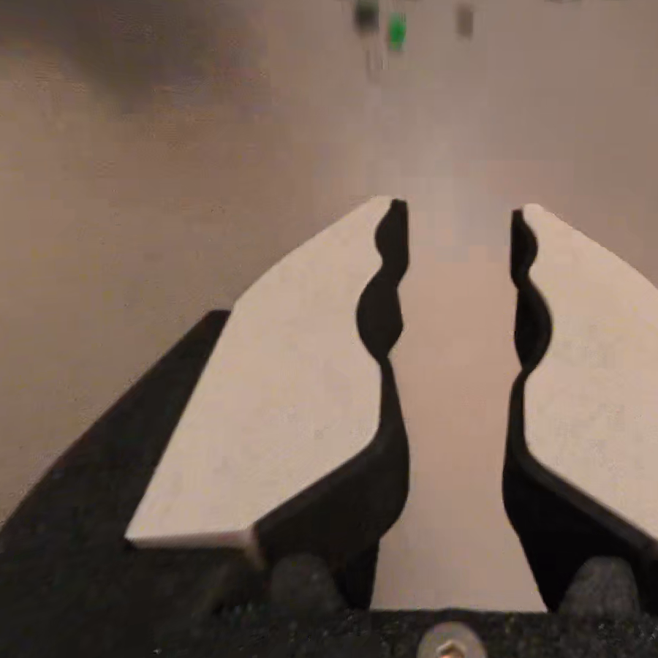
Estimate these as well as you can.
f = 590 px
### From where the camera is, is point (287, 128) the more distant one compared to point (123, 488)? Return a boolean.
True

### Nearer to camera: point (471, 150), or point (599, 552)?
point (599, 552)

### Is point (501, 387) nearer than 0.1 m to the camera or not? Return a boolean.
False

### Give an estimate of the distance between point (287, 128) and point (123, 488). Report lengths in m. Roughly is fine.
0.20

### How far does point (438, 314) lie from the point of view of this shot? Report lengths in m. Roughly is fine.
0.23

